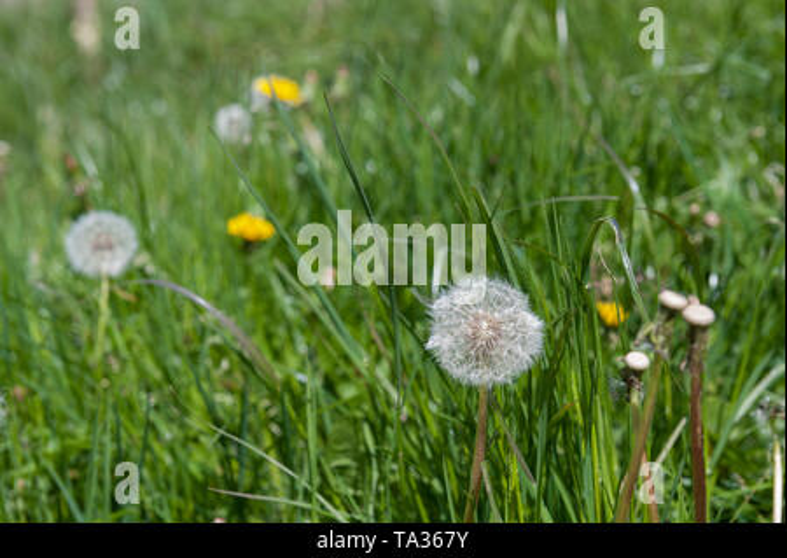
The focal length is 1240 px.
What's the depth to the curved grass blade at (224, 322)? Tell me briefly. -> 52.5 cm.
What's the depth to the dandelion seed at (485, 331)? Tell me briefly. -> 49.6 cm.
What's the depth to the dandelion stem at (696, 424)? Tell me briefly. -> 46.2 cm.
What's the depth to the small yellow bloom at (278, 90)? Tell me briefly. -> 95.5 cm.
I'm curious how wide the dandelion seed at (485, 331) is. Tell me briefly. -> Roughly 4.7 cm.
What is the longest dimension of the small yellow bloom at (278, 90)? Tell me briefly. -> Probably 4.0 cm.
